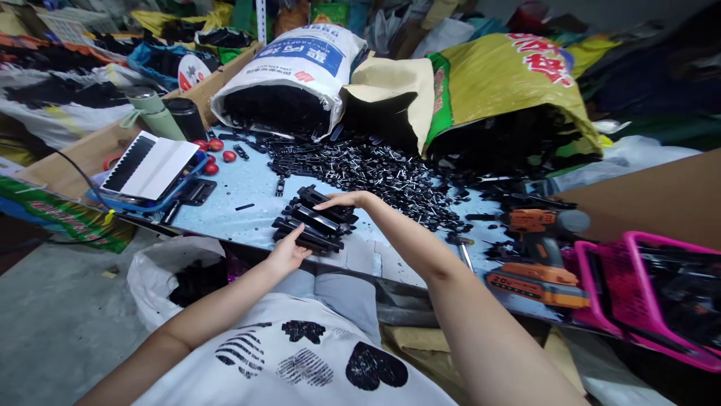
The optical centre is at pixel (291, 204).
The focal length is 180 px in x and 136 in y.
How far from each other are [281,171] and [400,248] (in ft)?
1.396

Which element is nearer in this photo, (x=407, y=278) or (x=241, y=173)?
(x=407, y=278)

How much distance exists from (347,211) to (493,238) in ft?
1.636

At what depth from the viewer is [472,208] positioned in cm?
59.6

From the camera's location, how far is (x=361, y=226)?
1.638 ft

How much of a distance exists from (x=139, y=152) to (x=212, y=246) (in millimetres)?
522

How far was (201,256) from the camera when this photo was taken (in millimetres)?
914

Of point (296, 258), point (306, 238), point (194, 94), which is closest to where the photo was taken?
point (296, 258)

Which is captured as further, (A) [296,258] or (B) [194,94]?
(B) [194,94]

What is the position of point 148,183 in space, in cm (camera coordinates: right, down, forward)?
(-33.4, -6.4, 41.6)

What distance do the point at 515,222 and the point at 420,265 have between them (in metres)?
0.353

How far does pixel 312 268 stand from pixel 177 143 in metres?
0.566

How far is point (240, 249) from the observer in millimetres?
643

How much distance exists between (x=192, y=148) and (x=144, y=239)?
3.246 ft

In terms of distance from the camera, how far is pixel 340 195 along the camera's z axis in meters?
0.401

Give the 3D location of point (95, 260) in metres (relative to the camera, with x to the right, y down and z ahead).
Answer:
(-1.052, 0.409, 0.959)

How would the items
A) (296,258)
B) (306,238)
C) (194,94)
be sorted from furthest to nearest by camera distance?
1. (194,94)
2. (306,238)
3. (296,258)

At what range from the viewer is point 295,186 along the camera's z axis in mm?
549

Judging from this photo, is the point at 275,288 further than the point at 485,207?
No

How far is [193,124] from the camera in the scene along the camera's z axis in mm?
561

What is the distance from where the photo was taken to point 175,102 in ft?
1.629

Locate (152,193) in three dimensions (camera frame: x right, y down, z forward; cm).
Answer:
(-31.2, -2.9, 40.0)

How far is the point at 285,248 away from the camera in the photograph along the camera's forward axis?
32.6 centimetres
